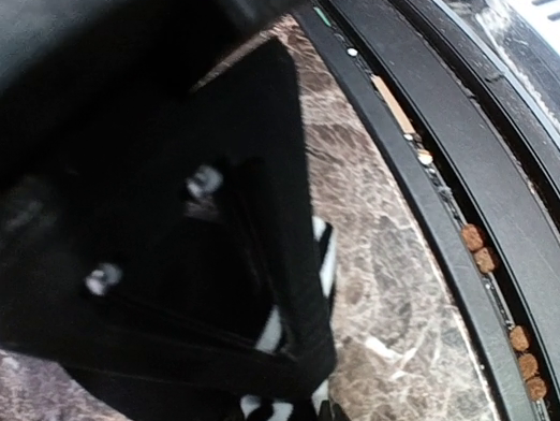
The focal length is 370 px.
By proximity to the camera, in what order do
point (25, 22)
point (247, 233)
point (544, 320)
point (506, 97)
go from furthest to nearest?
1. point (506, 97)
2. point (544, 320)
3. point (247, 233)
4. point (25, 22)

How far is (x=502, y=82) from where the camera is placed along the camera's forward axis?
4.57 inches

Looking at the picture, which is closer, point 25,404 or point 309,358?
point 309,358

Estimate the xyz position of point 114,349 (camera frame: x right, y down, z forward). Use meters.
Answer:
(-0.026, 0.022, 0.052)

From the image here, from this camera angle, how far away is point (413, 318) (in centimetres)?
10.1

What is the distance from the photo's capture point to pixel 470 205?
0.353 ft

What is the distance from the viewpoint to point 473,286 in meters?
0.098

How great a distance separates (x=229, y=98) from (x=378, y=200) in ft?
0.249

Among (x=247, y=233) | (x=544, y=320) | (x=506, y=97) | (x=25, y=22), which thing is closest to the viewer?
(x=25, y=22)

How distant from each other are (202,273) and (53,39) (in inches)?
2.82

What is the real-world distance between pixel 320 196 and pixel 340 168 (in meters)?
0.012

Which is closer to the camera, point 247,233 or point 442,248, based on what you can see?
point 247,233

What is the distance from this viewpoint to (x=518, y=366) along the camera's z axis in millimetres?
86

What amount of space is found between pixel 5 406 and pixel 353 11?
259 millimetres

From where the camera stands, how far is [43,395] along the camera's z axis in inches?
5.09

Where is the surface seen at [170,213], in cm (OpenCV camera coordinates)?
(-1.6, 0.0, 5.2)

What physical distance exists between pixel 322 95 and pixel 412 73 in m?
0.036

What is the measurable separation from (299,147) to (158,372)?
0.047 meters

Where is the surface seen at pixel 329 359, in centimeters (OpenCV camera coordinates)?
(1.3, 3.8, 8.8)

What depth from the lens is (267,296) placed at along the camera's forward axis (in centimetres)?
7.5

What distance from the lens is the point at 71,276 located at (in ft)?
0.146

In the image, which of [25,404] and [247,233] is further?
[25,404]

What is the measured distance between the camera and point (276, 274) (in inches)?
2.75
